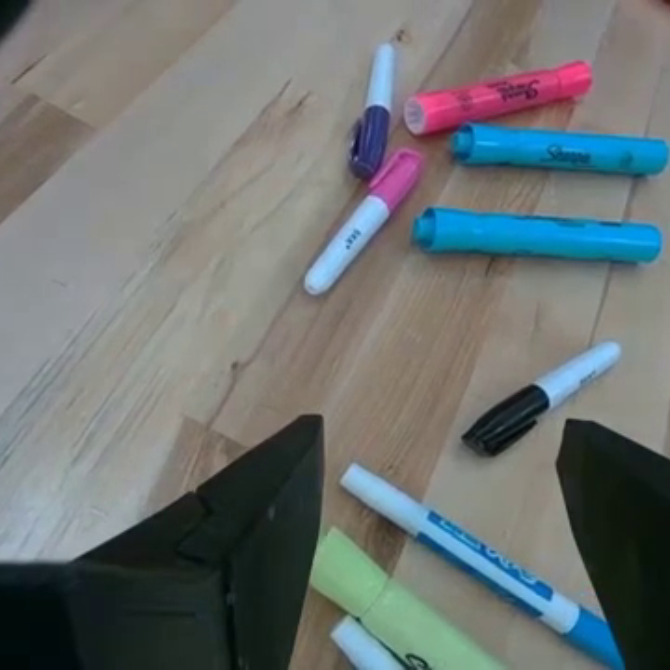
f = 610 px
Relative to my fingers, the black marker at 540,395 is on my right.
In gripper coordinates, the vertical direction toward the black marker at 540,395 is down.
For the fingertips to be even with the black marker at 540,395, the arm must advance 11.3 cm.
